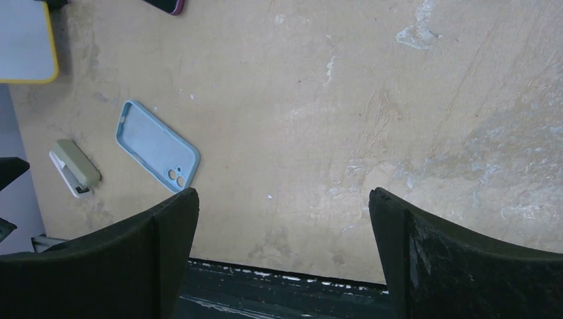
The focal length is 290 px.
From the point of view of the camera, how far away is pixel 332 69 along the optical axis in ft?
0.95

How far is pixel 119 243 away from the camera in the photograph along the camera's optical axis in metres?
0.08

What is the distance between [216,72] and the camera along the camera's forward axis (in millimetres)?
351

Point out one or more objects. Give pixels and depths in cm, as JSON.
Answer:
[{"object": "case", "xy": [157, 145], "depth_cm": 41.8}]

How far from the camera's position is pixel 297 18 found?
0.968 feet

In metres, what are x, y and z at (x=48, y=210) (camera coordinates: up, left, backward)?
(-0.097, 0.503, -0.600)

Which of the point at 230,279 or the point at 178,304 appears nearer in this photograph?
the point at 230,279

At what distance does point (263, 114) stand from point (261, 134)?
23 millimetres

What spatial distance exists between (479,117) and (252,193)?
9.85 inches

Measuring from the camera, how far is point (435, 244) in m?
0.08

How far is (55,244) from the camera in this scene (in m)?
0.60

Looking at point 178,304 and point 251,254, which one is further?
point 178,304

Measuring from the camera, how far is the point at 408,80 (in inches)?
10.30

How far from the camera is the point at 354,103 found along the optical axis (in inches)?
11.30

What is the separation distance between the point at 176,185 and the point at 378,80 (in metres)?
0.30

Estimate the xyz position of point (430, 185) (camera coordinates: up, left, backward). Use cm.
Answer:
(-2.0, -13.5, -27.0)

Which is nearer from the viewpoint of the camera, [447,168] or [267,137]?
[447,168]

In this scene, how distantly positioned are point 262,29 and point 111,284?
11.78 inches
